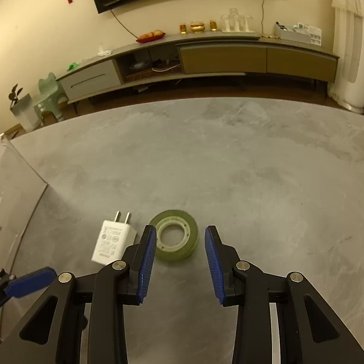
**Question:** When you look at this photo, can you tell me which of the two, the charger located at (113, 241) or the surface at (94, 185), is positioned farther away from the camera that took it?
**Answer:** the surface at (94, 185)

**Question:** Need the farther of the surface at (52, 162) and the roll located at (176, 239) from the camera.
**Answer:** the surface at (52, 162)

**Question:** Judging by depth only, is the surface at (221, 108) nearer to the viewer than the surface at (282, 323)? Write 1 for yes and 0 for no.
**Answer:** 0

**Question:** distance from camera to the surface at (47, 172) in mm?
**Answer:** approximately 273 mm

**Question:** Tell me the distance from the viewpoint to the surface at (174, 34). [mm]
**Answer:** approximately 1129 mm

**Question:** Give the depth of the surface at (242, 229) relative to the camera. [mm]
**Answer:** approximately 158 mm

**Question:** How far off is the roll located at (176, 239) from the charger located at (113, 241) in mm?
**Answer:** approximately 57 mm

